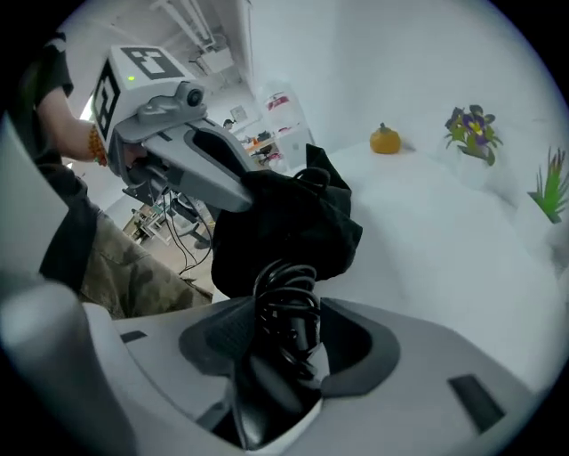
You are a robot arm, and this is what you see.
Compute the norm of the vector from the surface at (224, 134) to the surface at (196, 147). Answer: Approx. 46 millimeters
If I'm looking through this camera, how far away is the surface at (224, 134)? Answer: Approx. 117 millimeters
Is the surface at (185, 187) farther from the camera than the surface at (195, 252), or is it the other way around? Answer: The surface at (195, 252)
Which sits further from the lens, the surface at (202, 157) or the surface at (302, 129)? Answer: The surface at (302, 129)
